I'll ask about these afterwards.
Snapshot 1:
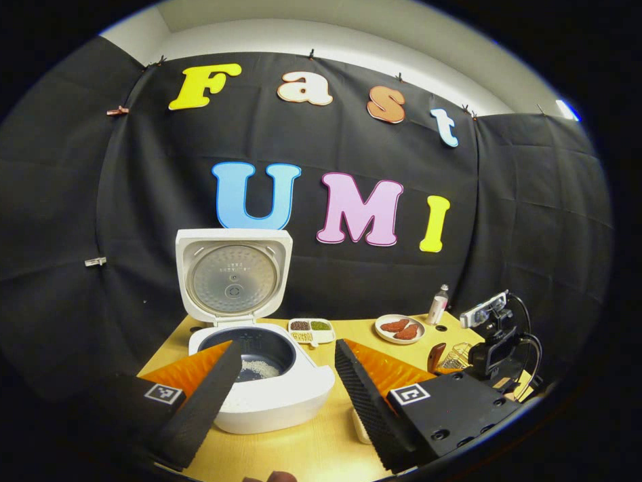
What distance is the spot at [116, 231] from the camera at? 22.5 in
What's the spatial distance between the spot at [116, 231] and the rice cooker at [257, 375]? 31.4 in
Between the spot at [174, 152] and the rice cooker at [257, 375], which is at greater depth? The spot at [174, 152]
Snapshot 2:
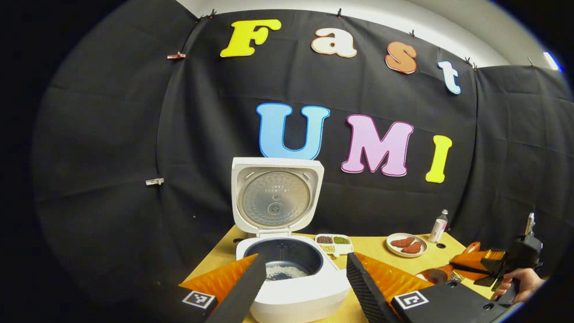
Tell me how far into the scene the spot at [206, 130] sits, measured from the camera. 31.8 in
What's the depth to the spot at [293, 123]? 31.5 in
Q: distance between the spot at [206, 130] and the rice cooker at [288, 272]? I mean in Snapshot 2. 29.2 in
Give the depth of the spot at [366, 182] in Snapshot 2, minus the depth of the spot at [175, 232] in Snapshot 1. 6.0 in
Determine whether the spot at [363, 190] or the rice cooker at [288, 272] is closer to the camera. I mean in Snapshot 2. The rice cooker at [288, 272]
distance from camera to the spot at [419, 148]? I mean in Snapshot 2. 30.8 in
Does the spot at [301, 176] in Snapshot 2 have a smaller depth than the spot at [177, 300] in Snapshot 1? Yes
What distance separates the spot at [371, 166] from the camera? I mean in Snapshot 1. 32.2 in
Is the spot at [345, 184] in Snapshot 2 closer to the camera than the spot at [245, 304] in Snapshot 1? No
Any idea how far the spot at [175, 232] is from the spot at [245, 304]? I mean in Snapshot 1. 18.0 in
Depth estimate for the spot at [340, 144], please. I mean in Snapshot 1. 30.4 in
